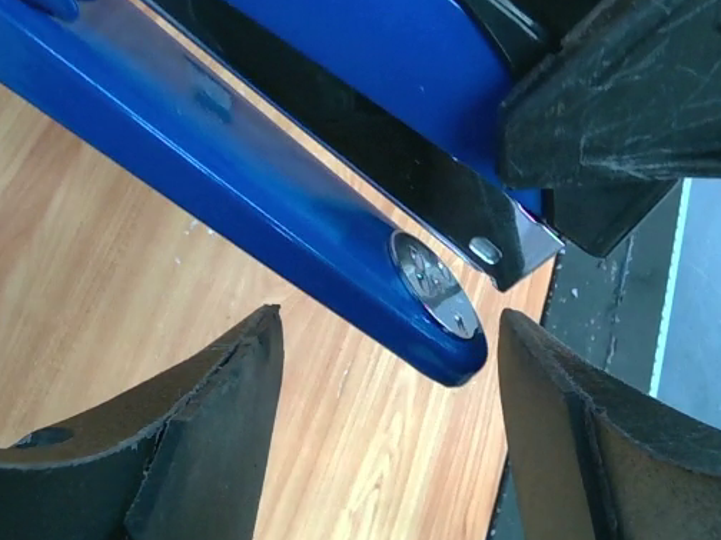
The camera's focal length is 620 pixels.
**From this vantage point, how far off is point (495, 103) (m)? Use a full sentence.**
Looking through the camera, point (495, 103) is about 0.092 m away.

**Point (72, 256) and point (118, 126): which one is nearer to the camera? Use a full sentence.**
Depth-wise, of point (72, 256) and point (118, 126), the nearer is point (118, 126).

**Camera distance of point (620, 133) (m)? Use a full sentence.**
In camera coordinates, point (620, 133) has a depth of 0.088 m.

